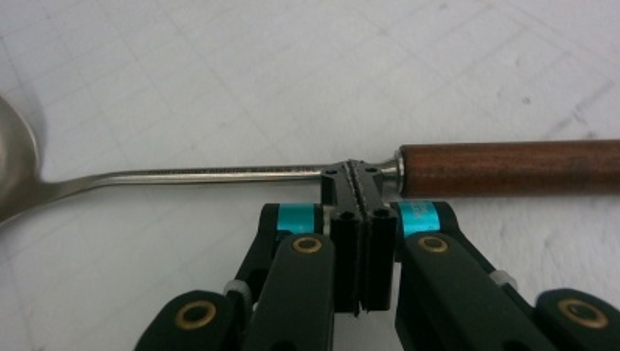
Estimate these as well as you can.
- Give the depth of the spot at pixel (420, 174) relative to the camera. Give it in mm.
- Maybe 108 mm.
- Now find how far the wooden handle seen at (521, 170) is from the spot at pixel (333, 190). Give it in mm.
- Just about 62 mm.
- Is it more than 70 mm from the camera to the spot at pixel (572, 225)? True or false?
- True
